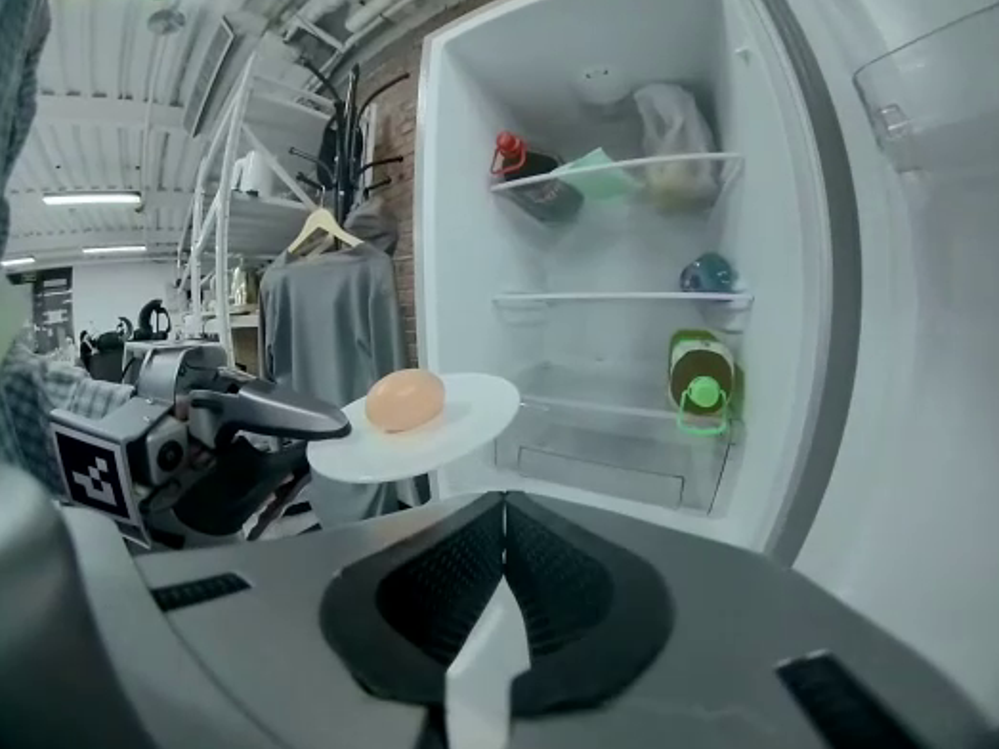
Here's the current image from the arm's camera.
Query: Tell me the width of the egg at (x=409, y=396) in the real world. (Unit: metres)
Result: 0.038 m
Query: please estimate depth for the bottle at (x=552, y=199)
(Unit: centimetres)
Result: 54.8 cm
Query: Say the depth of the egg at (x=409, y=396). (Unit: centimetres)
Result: 18.1 cm
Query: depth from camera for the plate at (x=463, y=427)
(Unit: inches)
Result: 7.0 in
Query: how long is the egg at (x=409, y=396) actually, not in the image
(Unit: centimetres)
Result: 5.5 cm
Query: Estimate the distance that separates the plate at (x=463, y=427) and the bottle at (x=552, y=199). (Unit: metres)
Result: 0.539 m
